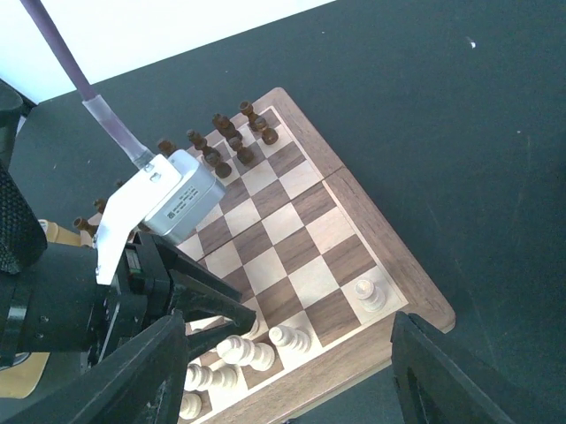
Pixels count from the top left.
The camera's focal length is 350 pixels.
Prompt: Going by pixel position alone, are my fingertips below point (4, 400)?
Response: No.

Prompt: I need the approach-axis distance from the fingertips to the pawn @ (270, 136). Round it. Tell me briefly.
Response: The remaining forward travel before the fingers are even with the pawn @ (270, 136) is 26 centimeters.

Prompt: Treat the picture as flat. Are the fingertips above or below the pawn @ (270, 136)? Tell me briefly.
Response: In the picture, the fingertips are below the pawn @ (270, 136).

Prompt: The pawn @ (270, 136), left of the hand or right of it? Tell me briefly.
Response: Aligning the TCP with the pawn @ (270, 136) requires a shift to the left.

